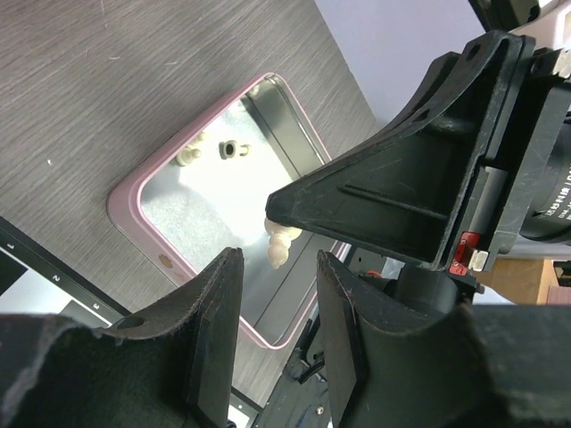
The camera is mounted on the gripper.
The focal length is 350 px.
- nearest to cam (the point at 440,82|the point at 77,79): the point at 440,82
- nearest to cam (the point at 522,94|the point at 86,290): the point at 522,94
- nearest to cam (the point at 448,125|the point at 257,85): the point at 448,125
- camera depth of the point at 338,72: 0.472 m
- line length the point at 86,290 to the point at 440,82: 0.244 m
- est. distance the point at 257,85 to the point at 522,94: 0.237 m
